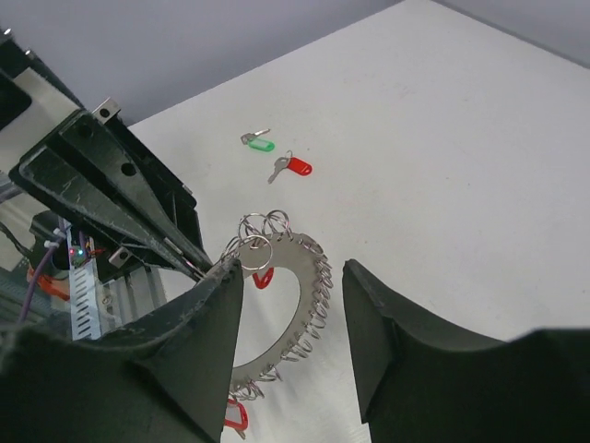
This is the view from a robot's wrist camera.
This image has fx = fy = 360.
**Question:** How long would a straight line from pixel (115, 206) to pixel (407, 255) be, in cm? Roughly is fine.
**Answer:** I'd say 32 cm.

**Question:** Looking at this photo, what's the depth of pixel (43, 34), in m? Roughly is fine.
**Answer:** 0.60 m, roughly.

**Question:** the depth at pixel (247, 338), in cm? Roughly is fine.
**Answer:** About 40 cm from the camera.

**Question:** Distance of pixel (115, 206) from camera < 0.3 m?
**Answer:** Yes

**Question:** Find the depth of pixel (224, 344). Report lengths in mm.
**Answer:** 110 mm from the camera.

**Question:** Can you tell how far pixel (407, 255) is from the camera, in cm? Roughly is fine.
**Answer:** The camera is 42 cm from pixel (407, 255).

